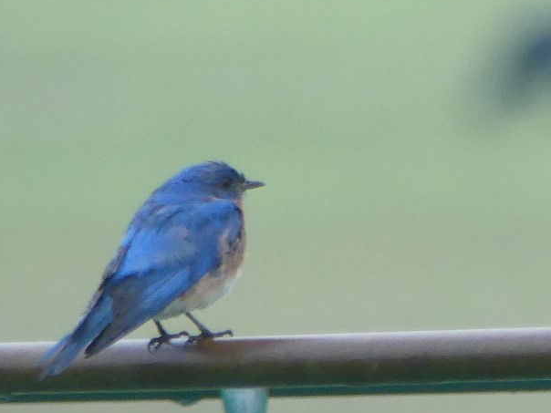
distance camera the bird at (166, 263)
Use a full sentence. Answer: In camera coordinates, the bird at (166, 263) has a depth of 84.0 centimetres.
